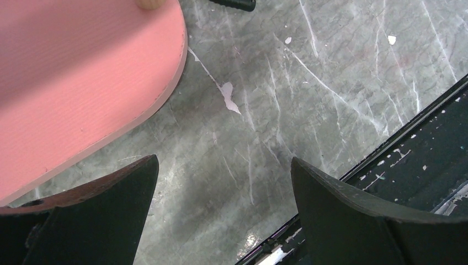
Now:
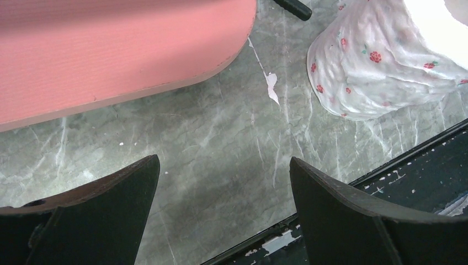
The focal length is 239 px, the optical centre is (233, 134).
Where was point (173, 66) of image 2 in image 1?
[111, 115]
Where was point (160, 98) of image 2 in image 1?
[117, 144]
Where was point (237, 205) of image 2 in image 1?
[217, 231]
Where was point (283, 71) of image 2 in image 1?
[238, 76]
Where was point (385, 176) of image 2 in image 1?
[384, 159]
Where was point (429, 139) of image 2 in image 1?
[436, 100]
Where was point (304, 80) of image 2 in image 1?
[264, 78]
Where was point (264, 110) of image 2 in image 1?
[225, 124]
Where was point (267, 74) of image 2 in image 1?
[221, 85]
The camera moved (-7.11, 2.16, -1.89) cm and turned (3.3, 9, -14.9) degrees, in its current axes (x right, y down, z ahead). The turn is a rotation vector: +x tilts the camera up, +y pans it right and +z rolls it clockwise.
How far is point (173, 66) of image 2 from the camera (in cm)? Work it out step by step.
In image 1: (111, 115)
Lens distortion: small
Corrected for the turn = (111, 115) rotated by (-3.3, -9, 14.9) degrees = (69, 89)
Disparity in x = 69 − 173 = -104 px
Pixels from centre = 69 − 233 = -164 px
Depth = (focal length × move right − pixels from centre × move ahead) / disparity = (239 × (-7.11) − (-164) × (-1.89)) / (-104) = (-1699.29 − 309.96) / (-104) = -2009.25 / (-104) = 19.3 cm
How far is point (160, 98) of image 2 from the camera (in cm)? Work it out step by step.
In image 1: (117, 144)
Lens distortion: small
Corrected for the turn = (117, 144) rotated by (-3.3, -9, 14.9) degrees = (66, 121)
Disparity in x = 66 − 160 = -94 px
Pixels from centre = 66 − 233 = -167 px
Depth = (focal length × move right − pixels from centre × move ahead) / disparity = (239 × (-7.11) − (-167) × (-1.89)) / (-94) = (-1699.29 − 315.63) / (-94) = -2014.92 / (-94) = 21.4 cm
